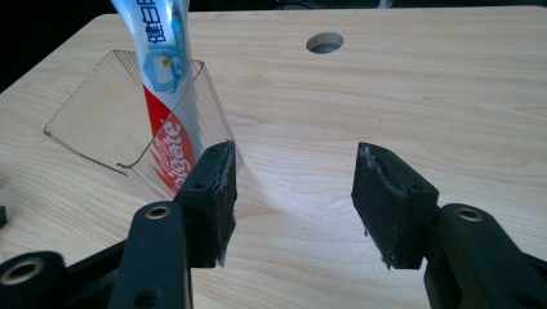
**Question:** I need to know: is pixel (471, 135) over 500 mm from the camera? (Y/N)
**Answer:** N.

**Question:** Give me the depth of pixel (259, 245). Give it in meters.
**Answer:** Approx. 0.231 m.

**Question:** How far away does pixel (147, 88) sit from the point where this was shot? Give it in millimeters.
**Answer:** Approx. 174 mm.

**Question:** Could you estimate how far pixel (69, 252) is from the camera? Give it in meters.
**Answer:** Approx. 0.268 m.

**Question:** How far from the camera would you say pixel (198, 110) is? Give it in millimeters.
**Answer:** Approx. 202 mm.

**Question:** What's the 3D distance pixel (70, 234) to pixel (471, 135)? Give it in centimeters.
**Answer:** Approx. 39.4 cm.

